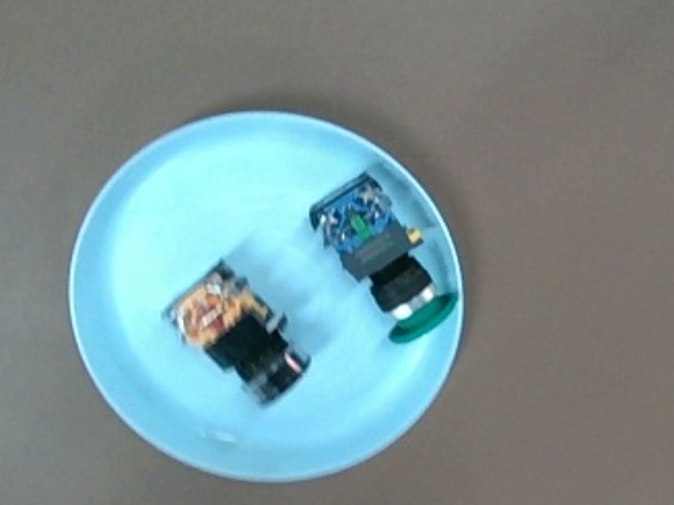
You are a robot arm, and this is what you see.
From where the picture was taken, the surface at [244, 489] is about seventeen inches away.
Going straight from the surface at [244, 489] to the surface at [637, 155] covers eleven inches.
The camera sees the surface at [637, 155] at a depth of fifteen inches.
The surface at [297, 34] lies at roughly fifteen inches from the camera.
